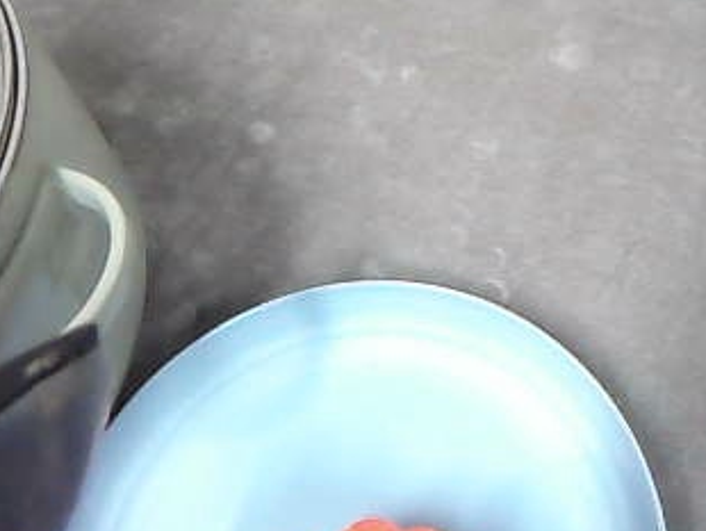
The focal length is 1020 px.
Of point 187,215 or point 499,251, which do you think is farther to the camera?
point 187,215

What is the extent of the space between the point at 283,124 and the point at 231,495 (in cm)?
16.8

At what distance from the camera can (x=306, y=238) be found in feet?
1.428

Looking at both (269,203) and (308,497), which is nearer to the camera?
(308,497)

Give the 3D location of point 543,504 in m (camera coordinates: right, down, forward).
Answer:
(0.067, 0.083, 0.365)

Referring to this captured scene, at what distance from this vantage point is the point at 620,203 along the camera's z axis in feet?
1.385

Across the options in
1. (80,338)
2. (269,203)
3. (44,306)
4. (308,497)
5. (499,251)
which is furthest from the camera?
(269,203)

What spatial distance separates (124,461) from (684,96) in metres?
0.275

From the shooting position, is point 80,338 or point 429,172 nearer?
point 80,338

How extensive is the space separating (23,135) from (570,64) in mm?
252

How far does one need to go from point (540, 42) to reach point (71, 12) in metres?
0.233

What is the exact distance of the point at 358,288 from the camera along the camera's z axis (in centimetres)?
39.0

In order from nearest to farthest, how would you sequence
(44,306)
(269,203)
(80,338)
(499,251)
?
(80,338) < (44,306) < (499,251) < (269,203)

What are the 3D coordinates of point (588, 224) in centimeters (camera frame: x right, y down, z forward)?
(9.8, -1.6, 41.9)

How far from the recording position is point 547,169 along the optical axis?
43.6 centimetres

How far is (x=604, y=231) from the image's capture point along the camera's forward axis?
0.416 m

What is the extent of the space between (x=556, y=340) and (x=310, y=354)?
0.094 meters

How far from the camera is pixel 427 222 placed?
431 millimetres

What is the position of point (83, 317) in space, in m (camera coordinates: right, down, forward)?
(-0.071, 0.013, 0.289)

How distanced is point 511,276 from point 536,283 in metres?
0.010

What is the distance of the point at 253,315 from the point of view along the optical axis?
39.0 cm

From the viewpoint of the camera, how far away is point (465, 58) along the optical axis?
18.60 inches

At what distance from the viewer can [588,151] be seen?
0.437 meters
